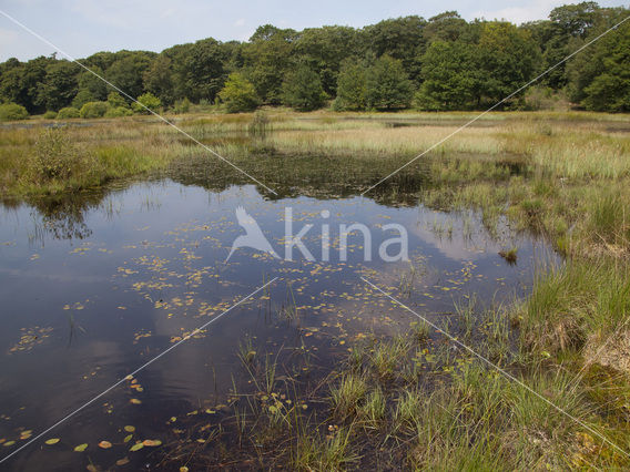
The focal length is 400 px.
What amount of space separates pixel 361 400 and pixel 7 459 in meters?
2.85

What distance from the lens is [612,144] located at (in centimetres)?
1366

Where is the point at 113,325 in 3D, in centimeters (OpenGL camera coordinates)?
(-252, -112, -506)

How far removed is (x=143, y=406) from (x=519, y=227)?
7923 millimetres

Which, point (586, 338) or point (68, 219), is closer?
point (586, 338)

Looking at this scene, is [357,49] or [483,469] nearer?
[483,469]

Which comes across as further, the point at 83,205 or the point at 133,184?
the point at 133,184

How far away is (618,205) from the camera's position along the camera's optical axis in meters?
6.63

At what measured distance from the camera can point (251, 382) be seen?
3.96 metres

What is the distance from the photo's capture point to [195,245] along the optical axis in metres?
7.89

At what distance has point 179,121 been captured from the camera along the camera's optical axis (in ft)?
106

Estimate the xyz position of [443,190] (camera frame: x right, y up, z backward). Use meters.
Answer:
(3.92, 1.41, -12.21)

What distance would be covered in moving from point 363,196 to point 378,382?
28.2 ft

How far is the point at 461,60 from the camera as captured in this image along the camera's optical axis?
55.2 meters

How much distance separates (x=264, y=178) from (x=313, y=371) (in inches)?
437

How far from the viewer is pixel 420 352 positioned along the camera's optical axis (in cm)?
436

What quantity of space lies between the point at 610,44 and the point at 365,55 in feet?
122

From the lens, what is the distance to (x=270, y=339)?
4.74 metres

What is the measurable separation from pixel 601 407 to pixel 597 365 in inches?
26.9

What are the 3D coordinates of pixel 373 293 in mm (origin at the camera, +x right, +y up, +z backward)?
(854, -836, -5866)

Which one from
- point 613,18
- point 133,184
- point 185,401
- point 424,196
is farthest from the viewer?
point 613,18

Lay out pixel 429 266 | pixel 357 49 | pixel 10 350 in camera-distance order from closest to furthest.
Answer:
pixel 10 350 < pixel 429 266 < pixel 357 49

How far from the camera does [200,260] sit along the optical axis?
280 inches
